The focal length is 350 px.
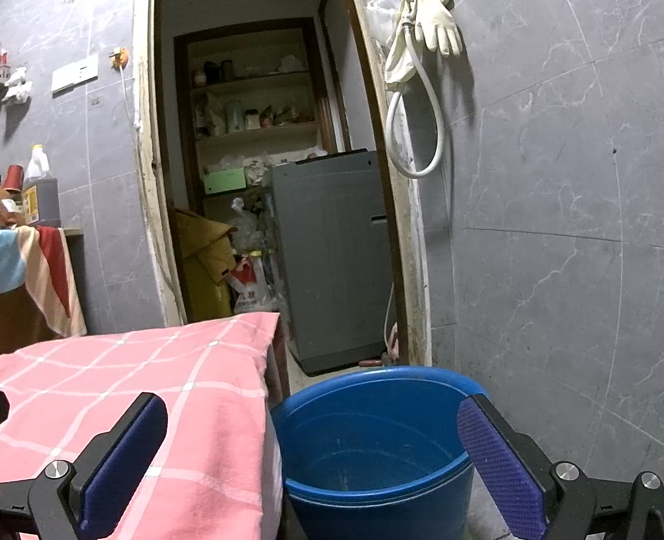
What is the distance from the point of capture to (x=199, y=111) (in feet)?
6.54

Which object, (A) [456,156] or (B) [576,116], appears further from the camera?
(A) [456,156]

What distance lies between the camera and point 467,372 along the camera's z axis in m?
1.00

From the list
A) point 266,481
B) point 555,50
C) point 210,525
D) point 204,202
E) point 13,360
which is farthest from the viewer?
point 204,202

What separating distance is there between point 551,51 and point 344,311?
1.15 meters

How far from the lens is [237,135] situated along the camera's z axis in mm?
2073

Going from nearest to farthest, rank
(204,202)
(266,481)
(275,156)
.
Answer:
(266,481) → (204,202) → (275,156)

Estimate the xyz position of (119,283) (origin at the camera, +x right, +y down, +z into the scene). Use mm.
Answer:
(-594, 31, 851)

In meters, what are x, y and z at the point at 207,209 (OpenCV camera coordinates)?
(-0.742, -0.372, 1.989)

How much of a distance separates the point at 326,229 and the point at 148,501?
3.922 feet

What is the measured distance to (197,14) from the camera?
178.4 centimetres

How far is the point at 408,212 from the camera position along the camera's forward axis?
1.00m

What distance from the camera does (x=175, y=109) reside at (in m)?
1.92

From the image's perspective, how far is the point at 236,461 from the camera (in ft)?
0.76

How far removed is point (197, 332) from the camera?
506 mm

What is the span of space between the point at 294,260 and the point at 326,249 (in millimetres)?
128

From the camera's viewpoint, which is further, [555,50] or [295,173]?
[295,173]

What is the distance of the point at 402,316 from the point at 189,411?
0.93 metres

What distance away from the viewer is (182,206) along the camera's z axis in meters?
1.99

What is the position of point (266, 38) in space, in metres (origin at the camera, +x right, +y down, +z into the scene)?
(-0.424, -1.622, 2.019)

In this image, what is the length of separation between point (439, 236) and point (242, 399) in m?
0.85

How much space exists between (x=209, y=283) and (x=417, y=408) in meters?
1.55
